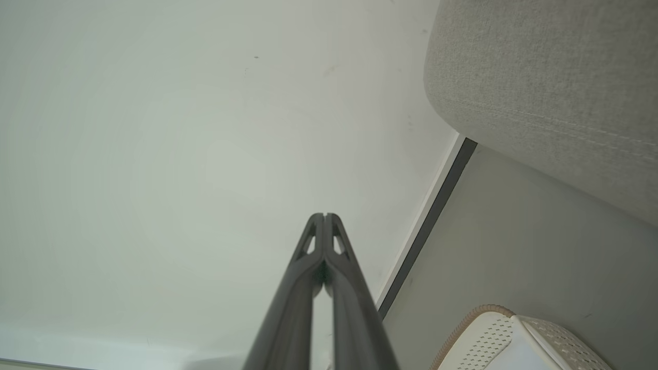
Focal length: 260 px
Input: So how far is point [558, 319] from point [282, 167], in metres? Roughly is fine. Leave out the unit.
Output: 0.64
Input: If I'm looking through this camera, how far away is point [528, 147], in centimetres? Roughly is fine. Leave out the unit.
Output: 22
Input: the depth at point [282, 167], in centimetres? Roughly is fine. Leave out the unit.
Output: 65
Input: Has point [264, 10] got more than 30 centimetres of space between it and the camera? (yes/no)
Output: yes
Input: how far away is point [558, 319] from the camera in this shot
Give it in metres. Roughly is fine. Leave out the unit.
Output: 0.40
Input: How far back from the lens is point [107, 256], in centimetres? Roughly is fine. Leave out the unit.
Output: 70
